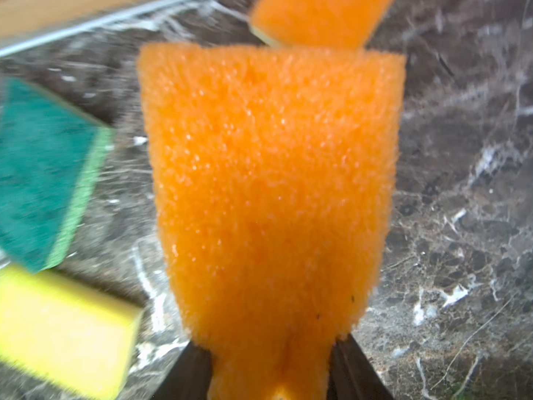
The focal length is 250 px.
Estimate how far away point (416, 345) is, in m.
0.186
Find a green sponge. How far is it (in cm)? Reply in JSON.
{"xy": [50, 143], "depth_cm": 17.4}
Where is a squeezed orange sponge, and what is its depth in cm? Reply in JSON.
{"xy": [271, 128], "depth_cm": 6.4}
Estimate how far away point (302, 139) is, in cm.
6.5
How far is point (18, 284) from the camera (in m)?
0.193
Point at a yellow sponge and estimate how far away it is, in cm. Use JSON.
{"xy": [60, 330], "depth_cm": 19.3}
